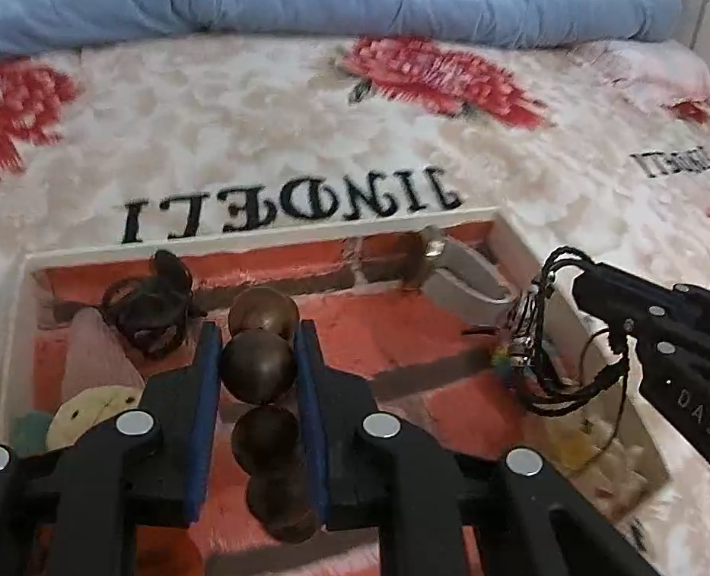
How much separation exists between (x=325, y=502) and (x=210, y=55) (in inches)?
22.09

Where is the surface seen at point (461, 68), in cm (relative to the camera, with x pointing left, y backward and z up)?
(-16.3, -60.4, 30.0)

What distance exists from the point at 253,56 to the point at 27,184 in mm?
331

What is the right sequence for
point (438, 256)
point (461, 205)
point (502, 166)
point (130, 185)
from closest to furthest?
point (438, 256) < point (130, 185) < point (461, 205) < point (502, 166)

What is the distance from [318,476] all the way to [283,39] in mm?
627

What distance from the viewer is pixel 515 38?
0.695 m

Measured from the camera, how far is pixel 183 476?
6.7cm

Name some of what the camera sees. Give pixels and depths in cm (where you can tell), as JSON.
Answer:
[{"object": "white tray", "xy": [14, 344], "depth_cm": 18.9}, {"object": "black hair tie", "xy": [146, 310]}, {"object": "brown wooden bead bracelet", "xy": [260, 371]}]

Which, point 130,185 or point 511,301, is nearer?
point 511,301

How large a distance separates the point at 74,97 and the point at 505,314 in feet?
1.520

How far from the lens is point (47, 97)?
0.401 metres

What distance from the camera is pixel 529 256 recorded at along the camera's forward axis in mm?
324

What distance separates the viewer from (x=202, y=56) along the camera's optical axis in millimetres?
498

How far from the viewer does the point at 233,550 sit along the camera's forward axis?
0.186 meters

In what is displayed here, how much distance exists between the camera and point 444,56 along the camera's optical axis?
62.7 cm

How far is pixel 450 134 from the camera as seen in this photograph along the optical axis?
453mm

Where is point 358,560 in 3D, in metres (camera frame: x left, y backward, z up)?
(-0.008, -0.196, -0.129)

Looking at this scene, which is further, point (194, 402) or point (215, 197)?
point (215, 197)
